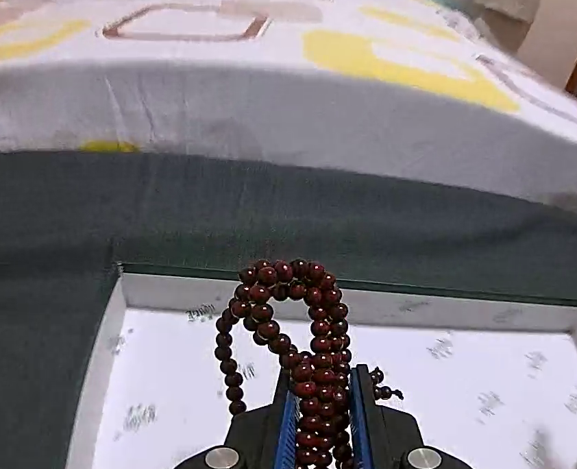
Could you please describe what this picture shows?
A gripper with dark fingers is over a shallow white box with a faint printed pattern, with a string of dark reddish-brown beads between its fingers and a patterned white, grey and yellow cloth in the background.
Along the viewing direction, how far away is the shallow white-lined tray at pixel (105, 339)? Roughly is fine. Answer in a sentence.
From the lens, the shallow white-lined tray at pixel (105, 339) is about 21 centimetres away.
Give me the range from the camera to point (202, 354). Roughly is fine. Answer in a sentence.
The camera is separated from point (202, 354) by 22 centimetres.
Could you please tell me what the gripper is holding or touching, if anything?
A string of dark reddish-brown beads.
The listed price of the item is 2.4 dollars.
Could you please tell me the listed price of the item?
The listed price is 2.4 dollars.
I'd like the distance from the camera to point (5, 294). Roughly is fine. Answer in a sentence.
From the viewpoint of this photo, point (5, 294) is 24 centimetres away.
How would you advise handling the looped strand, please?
Grip gently and avoid snagging or pulling hard.
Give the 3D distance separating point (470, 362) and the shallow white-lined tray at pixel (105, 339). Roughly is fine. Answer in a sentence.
The actual distance between point (470, 362) and the shallow white-lined tray at pixel (105, 339) is close to 22 centimetres.
